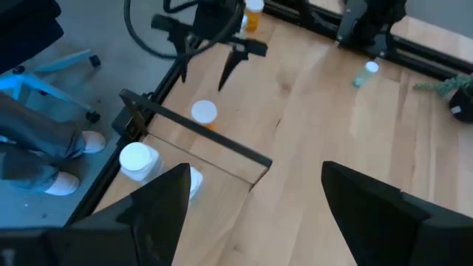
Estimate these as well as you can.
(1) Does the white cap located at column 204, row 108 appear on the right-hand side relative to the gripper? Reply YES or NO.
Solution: NO.
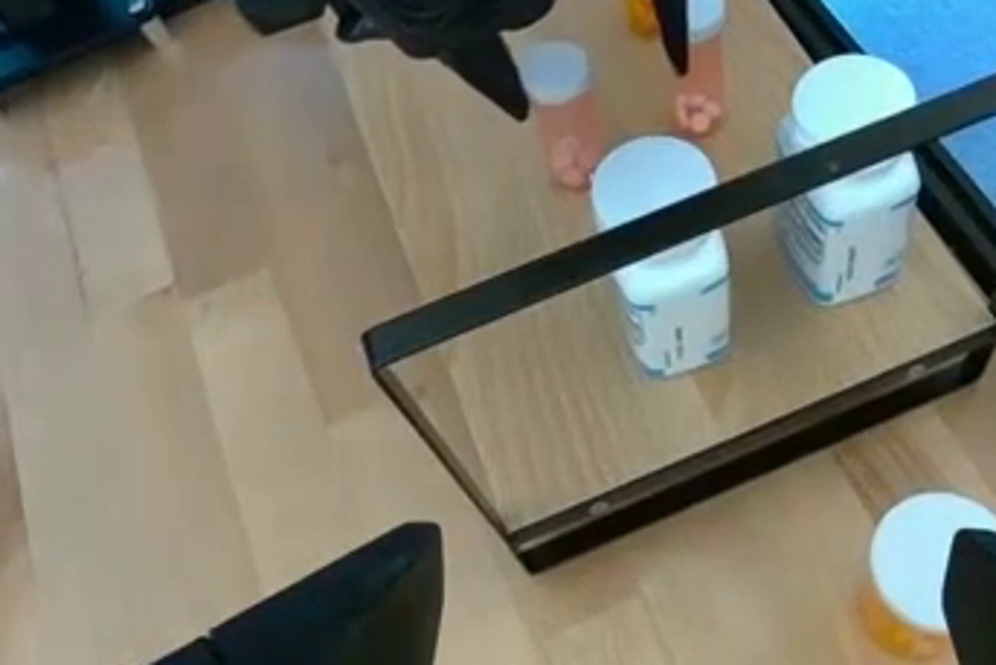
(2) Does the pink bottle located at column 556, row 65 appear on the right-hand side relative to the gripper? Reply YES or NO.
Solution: NO.
